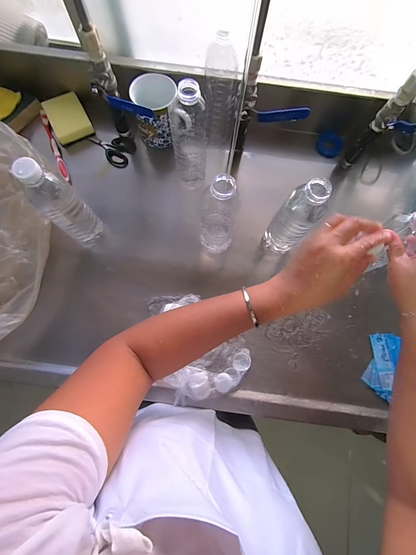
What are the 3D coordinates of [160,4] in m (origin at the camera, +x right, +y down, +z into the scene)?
(-0.088, -0.507, 0.498)

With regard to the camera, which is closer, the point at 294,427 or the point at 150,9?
the point at 150,9

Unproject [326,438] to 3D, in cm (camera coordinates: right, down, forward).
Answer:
(42.8, 58.2, 96.9)

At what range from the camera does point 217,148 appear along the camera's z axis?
1.976 ft

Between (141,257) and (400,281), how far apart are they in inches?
17.20

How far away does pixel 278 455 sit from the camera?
1020 mm

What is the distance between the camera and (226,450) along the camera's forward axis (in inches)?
13.21

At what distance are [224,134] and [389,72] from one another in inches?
13.66

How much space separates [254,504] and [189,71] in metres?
0.680

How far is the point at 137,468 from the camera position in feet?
0.747

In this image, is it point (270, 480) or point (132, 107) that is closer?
point (270, 480)

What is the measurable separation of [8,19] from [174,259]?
656mm

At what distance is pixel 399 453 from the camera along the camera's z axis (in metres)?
0.308

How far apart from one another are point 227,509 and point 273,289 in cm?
22.6

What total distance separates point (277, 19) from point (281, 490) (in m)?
0.743

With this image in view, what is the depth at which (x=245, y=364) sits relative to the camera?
1.581 feet

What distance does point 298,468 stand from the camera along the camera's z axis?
98.2cm

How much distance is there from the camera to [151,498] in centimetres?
19.3

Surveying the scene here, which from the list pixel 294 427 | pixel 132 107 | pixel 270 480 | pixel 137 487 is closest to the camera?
pixel 137 487

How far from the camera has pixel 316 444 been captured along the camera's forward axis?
3.216ft

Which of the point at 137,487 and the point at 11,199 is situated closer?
the point at 137,487

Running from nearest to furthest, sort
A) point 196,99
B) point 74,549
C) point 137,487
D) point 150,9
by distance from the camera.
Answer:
point 74,549, point 137,487, point 196,99, point 150,9

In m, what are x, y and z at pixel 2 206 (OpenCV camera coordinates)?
(-0.380, -0.131, 0.494)
